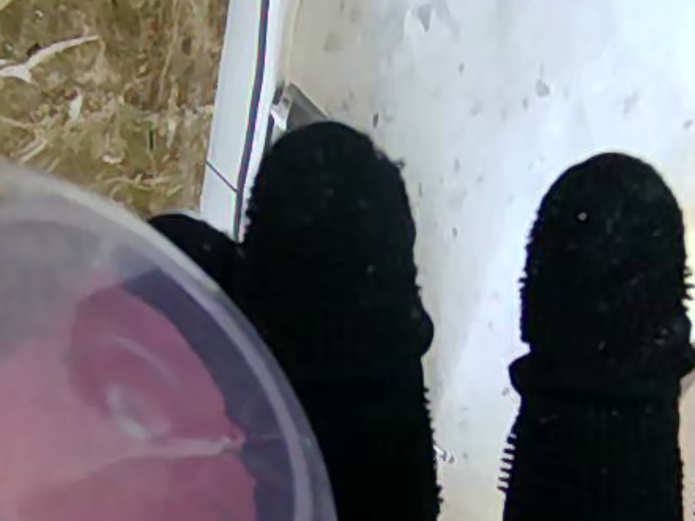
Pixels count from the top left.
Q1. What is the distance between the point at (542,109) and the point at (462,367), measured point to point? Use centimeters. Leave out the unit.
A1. 18.4

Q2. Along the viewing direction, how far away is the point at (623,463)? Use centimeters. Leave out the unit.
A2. 10.6

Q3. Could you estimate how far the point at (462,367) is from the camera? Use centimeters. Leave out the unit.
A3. 54.6

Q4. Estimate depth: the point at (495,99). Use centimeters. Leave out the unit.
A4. 45.2

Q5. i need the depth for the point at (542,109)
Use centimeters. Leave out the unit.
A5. 43.0

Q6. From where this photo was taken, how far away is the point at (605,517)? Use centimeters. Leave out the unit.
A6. 10.4

